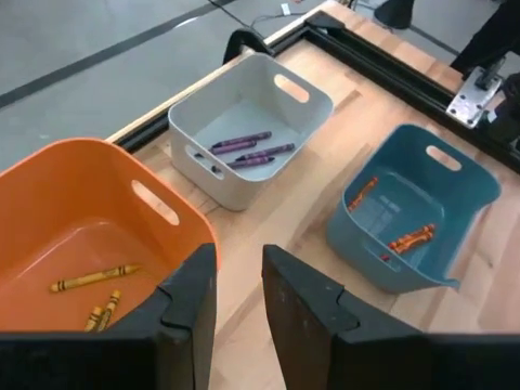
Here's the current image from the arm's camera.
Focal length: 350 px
> how far forward must the claw go to be level with the white bin located at (293, 98)
(in inches)
16.5 in.
> In the hand cam, gripper up or down to aim squarely at the white bin located at (293, 98)?
Up.
> Along the gripper's forward direction, how far do the fingertips have left to the orange bin located at (0, 216)? (in inches)
7.1 in.
> How much do the fingers need to go left or right to get in line with the white bin located at (293, 98)? (in inches)
4.2 in to the right.
> Left or right: where is the orange bin located at (0, 216) relative to the jaws?
Left.
